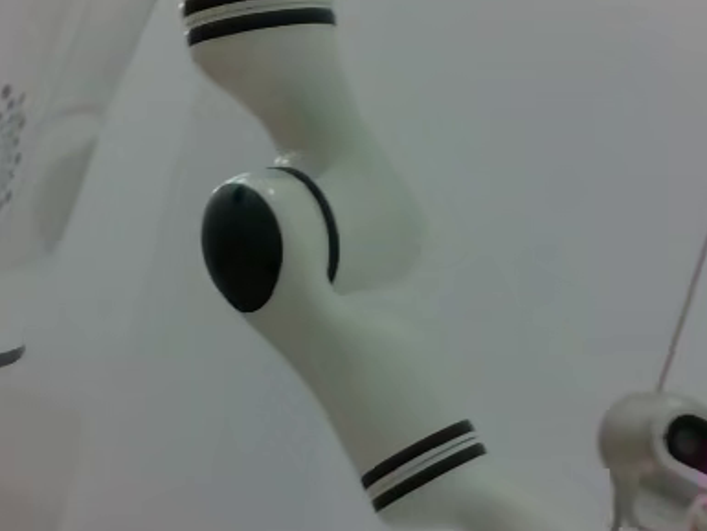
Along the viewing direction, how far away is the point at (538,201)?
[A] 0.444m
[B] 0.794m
[B] 0.794m
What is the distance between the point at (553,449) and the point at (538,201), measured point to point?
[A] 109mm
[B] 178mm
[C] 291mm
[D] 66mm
[B] 178mm
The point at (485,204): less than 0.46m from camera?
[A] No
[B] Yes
[A] No
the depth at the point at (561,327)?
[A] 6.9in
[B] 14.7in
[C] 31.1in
[C] 31.1in
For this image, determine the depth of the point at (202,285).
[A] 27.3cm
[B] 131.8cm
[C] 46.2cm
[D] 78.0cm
[D] 78.0cm
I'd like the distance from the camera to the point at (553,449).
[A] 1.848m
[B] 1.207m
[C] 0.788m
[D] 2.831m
[C] 0.788m
